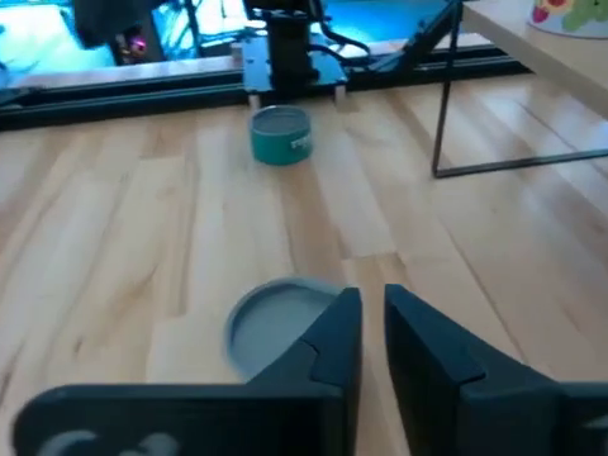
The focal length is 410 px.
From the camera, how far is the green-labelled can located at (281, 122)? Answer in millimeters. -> Approx. 412 mm.
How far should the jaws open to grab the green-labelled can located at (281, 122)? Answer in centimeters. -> Approx. 5.8 cm.
